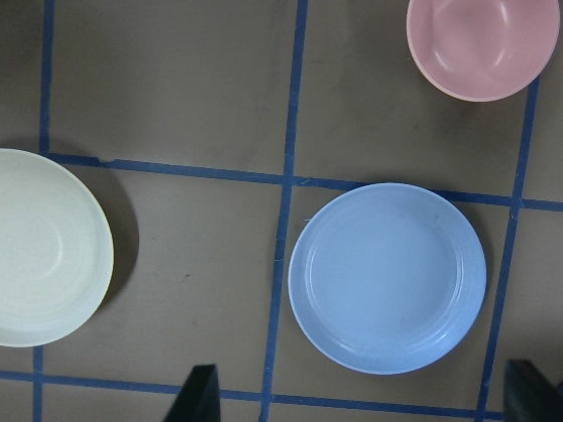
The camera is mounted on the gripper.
to point at the pink plate at <481, 18> how must the gripper move in left right and up down
Roughly is fine.

Right: 6 inches and up: 8 inches

Is the closest approach of the TCP's axis to the light blue plate at <387, 269> within 1 inch? (Y/N)

N

Give the depth of the pink plate at <481, 18> relative to the camera. Roughly is fine.

18 inches

